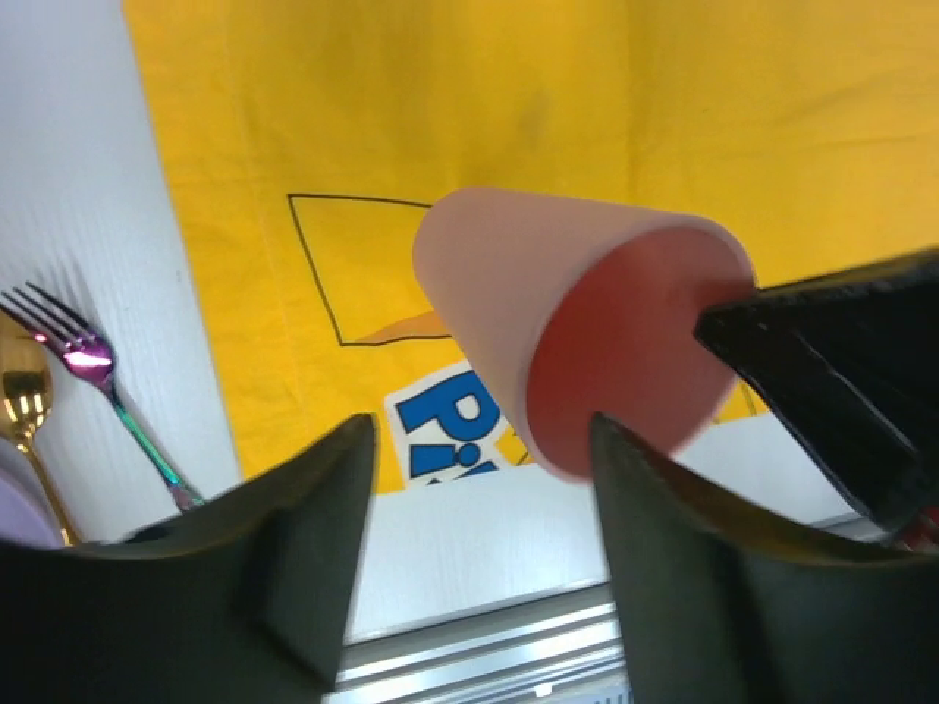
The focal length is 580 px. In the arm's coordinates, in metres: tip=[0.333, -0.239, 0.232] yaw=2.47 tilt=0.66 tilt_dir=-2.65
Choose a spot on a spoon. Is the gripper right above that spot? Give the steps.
Spoon: at (24, 367)
Where the gripper would land: (381, 297)
Offset right in the image ~ -0.191 m
Offset up in the image ~ -0.027 m
Image right, in the arm's axes = (cos(yaw), sin(yaw)) = (cos(2.47), sin(2.47)) = (-0.783, 0.622)
Image up, in the arm's axes = (-sin(yaw), cos(yaw)) = (-0.622, -0.783)
Move = offset right * image right + offset up * image up = -0.191 * (-0.783, 0.622) + (-0.027) * (-0.622, -0.783) = (0.166, -0.098) m
Goal = tip + move = (0.333, -0.239) + (0.166, -0.098) = (0.499, -0.337) m
Length of the move = sqrt(0.166**2 + (-0.098)**2) = 0.193 m
Lined up (within 0.02 m)? 0.193 >= 0.02, so no
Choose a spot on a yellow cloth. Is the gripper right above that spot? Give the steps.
Yellow cloth: at (781, 118)
Where the gripper would land: (381, 297)
Offset right in the image ~ 0.264 m
Offset up in the image ~ 0.105 m
Image right, in the arm's axes = (cos(yaw), sin(yaw)) = (cos(2.47), sin(2.47)) = (-0.783, 0.622)
Image up, in the arm's axes = (-sin(yaw), cos(yaw)) = (-0.622, -0.783)
Move = offset right * image right + offset up * image up = 0.264 * (-0.783, 0.622) + 0.105 * (-0.622, -0.783) = (-0.272, 0.082) m
Goal = tip + move = (0.333, -0.239) + (-0.272, 0.082) = (0.061, -0.157) m
Length of the move = sqrt((-0.272)**2 + 0.082**2) = 0.284 m
Lined up (within 0.02 m)? 0.284 >= 0.02, so no
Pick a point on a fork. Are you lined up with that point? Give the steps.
Fork: at (79, 345)
Where the gripper would land: (381, 297)
Offset right in the image ~ -0.165 m
Offset up in the image ~ -0.017 m
Image right, in the arm's axes = (cos(yaw), sin(yaw)) = (cos(2.47), sin(2.47)) = (-0.783, 0.622)
Image up, in the arm's axes = (-sin(yaw), cos(yaw)) = (-0.622, -0.783)
Move = offset right * image right + offset up * image up = -0.165 * (-0.783, 0.622) + (-0.017) * (-0.622, -0.783) = (0.140, -0.089) m
Goal = tip + move = (0.333, -0.239) + (0.140, -0.089) = (0.473, -0.328) m
Length of the move = sqrt(0.140**2 + (-0.089)**2) = 0.166 m
Lined up (within 0.02 m)? 0.166 >= 0.02, so no
